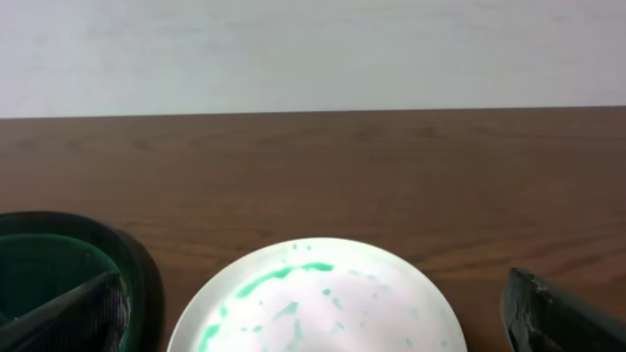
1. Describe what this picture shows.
A white plate with green marks sits on a brown wooden table next to a dark green round container, with dark gripper fingers at the lower corners and a pale surface behind.
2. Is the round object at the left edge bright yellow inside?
No, it's dark green.
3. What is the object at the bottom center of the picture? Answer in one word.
Plate
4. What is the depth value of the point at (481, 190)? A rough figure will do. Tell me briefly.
Depth: 414 mm.
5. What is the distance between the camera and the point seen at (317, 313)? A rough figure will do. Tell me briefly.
The point seen at (317, 313) sits about 279 mm away.
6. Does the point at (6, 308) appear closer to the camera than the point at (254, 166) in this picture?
Yes.
